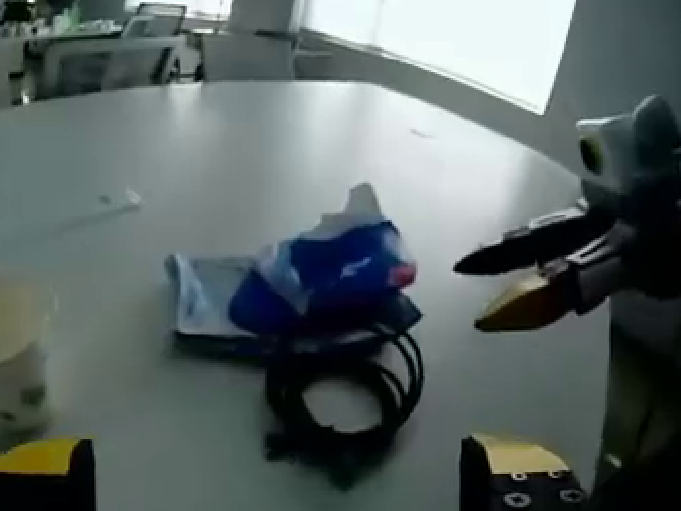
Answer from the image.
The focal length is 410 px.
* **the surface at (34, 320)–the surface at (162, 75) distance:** 104.7 centimetres.
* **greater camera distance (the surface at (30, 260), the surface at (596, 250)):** The surface at (30, 260).
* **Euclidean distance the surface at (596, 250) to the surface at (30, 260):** 49.9 centimetres.
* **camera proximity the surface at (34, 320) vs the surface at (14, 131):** The surface at (34, 320).
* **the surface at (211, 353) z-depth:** 31.3 centimetres.
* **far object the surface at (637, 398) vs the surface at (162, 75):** The surface at (637, 398).
